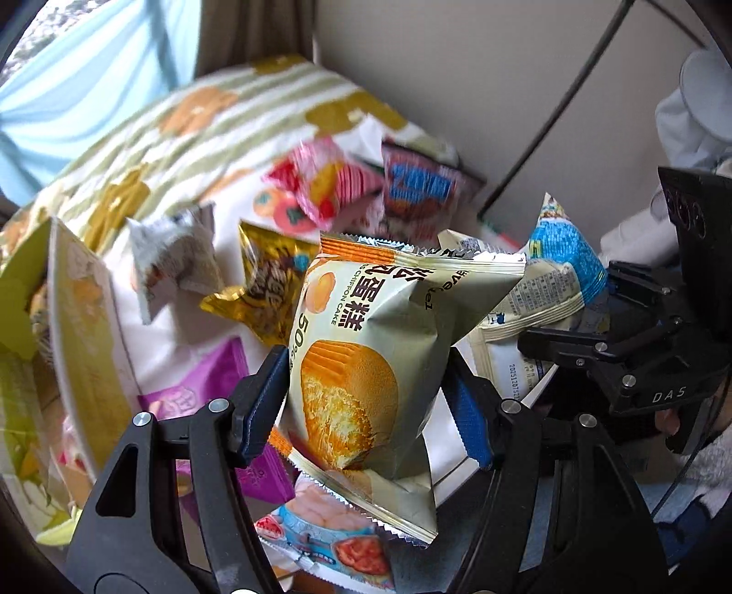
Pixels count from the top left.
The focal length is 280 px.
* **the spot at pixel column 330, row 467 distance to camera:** 9 centimeters
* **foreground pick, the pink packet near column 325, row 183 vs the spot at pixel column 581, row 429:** the spot at pixel column 581, row 429
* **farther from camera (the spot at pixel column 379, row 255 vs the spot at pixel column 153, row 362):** the spot at pixel column 153, row 362
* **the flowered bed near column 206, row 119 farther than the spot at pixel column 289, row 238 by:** 40 centimeters
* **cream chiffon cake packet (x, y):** column 366, row 366
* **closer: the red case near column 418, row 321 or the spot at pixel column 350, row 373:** not in frame
